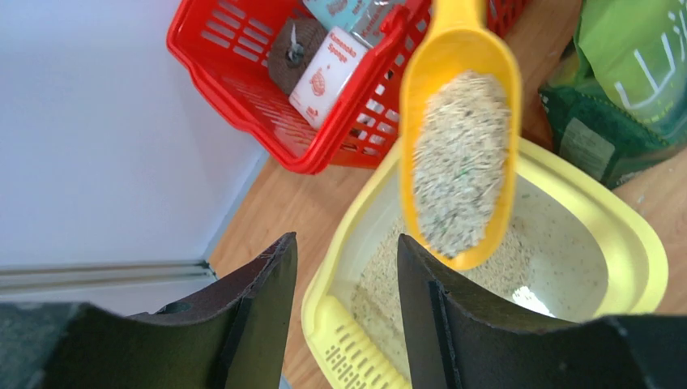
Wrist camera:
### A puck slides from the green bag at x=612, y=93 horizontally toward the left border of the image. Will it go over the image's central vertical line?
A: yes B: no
A

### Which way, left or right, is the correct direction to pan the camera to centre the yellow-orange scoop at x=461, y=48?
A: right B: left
A

